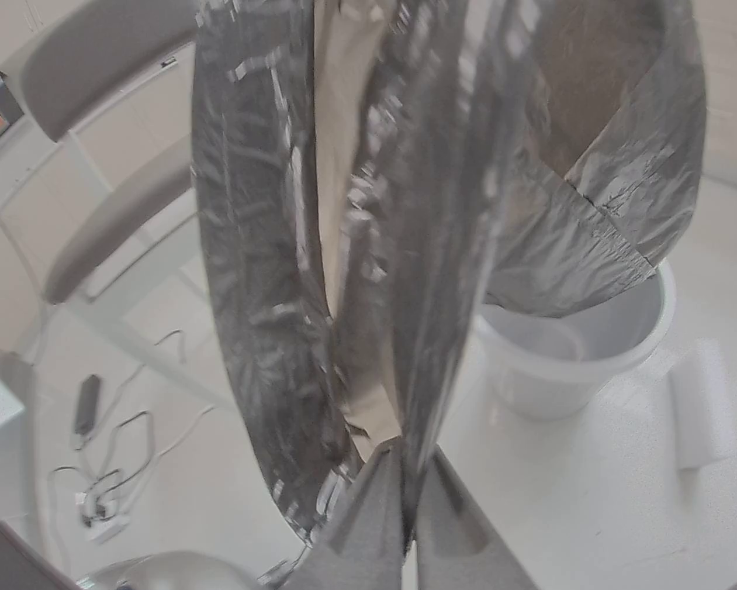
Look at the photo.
point column 467, row 451 distance from lens: 41.7 cm
point column 606, row 406 distance from lens: 36.7 cm
point column 545, row 445 distance from lens: 37.6 cm
